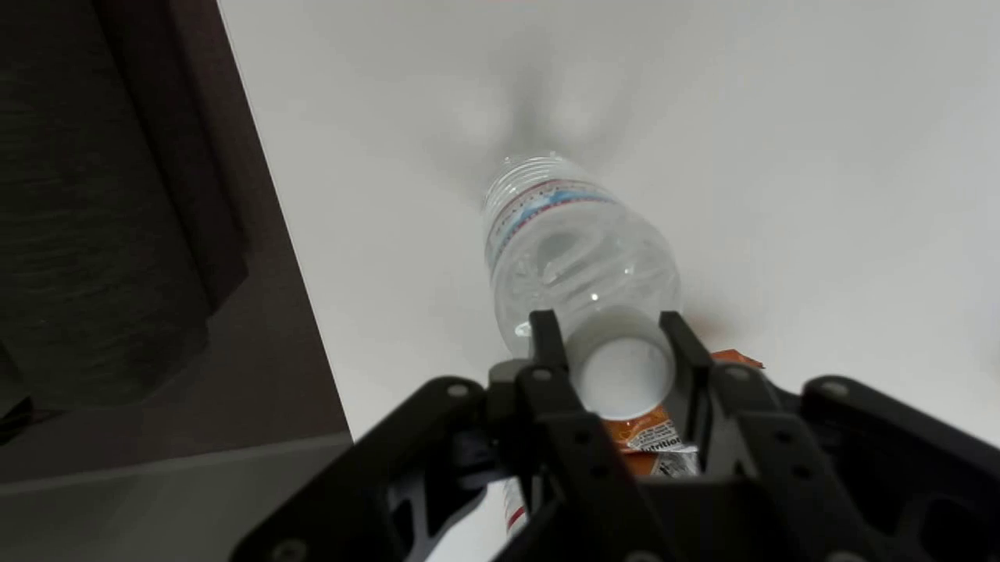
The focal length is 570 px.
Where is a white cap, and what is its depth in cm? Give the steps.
Position in the image: (619, 353)
Edges: (595, 313), (645, 413)
Apparent size = sqrt((645 - 595)^2 + (413 - 313)^2) = 112 px
True size: about 2.8 cm
Depth = focal length * true size / apparent size = 570 * 2.8 / 112 = 14.2 cm
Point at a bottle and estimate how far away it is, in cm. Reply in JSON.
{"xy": [578, 254], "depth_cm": 17.2}
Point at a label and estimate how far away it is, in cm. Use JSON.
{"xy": [553, 193], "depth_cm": 19.7}
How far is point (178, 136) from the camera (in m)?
0.852
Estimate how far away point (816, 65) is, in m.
0.314
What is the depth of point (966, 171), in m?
0.344
